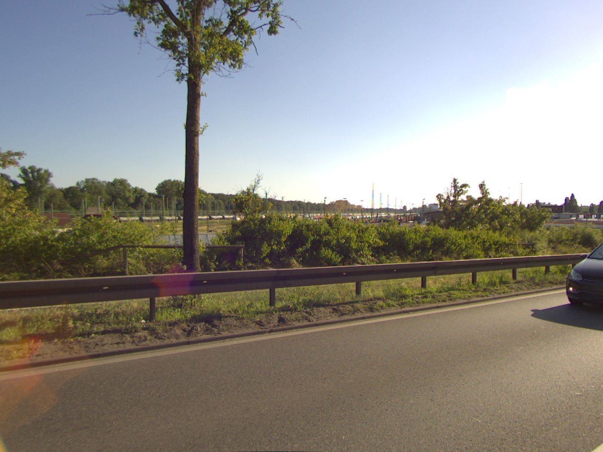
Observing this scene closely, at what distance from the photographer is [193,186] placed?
6.16 m

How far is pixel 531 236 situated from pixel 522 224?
1.86 meters

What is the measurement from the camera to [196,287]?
17.4 ft

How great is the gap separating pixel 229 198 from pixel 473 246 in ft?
35.3

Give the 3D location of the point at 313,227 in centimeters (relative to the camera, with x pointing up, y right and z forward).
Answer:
(-5, 38, 1210)

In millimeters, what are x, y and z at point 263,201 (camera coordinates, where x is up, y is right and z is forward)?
(1091, -1784, 17214)

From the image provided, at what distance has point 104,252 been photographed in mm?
9059

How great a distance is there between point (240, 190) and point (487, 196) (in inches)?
543

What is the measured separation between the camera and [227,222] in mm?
17966

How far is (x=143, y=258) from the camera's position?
29.5 feet

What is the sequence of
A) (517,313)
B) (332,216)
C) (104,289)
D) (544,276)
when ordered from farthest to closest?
(332,216), (544,276), (517,313), (104,289)

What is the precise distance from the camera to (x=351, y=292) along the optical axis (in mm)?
7292

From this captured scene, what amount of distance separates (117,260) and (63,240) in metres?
1.22

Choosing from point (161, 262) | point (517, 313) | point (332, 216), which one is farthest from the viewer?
point (332, 216)

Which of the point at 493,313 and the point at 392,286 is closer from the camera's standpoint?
the point at 493,313

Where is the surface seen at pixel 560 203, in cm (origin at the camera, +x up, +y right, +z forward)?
(355, 4219, 6317)

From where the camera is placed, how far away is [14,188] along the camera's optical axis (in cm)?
1147

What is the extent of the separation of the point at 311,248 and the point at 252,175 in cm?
572

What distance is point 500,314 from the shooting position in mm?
6907

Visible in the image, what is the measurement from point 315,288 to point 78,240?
5458 millimetres

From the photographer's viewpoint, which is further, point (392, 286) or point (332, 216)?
point (332, 216)

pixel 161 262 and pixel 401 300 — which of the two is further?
pixel 161 262

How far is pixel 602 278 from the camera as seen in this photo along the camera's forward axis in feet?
26.6
